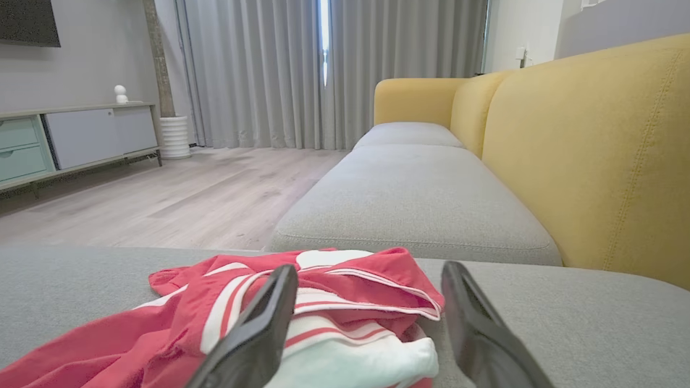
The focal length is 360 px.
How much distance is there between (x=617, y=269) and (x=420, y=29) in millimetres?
3335

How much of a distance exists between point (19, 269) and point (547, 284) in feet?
2.141

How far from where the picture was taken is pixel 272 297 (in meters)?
0.088

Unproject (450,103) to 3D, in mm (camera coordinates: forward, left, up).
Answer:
(2690, -776, 658)

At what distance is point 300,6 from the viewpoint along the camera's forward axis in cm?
358.1

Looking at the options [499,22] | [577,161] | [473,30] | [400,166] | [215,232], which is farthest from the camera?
[473,30]

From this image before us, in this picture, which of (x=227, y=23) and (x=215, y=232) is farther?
(x=227, y=23)

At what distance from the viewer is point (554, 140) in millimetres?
774

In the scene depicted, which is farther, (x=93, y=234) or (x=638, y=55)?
(x=93, y=234)

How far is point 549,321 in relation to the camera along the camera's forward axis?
318mm

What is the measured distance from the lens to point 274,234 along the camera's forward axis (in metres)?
0.700

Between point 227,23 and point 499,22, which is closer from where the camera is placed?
point 499,22

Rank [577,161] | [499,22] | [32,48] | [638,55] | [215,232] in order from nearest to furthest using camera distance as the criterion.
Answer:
[638,55] < [577,161] < [215,232] < [32,48] < [499,22]

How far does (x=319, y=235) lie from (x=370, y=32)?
3269 millimetres

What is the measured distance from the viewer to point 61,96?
8.455 ft

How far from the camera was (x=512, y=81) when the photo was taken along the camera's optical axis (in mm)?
1314

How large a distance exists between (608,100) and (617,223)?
0.675 feet

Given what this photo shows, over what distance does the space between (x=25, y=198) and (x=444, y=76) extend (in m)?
3.341

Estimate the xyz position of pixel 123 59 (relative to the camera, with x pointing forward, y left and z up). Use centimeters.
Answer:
(311.9, 178.7, 107.4)

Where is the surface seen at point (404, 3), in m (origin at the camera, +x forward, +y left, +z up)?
(3.425, -0.539, 1.690)

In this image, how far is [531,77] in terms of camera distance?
1087 millimetres

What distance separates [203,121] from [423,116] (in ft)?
7.920

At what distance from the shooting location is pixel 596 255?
1.858 feet
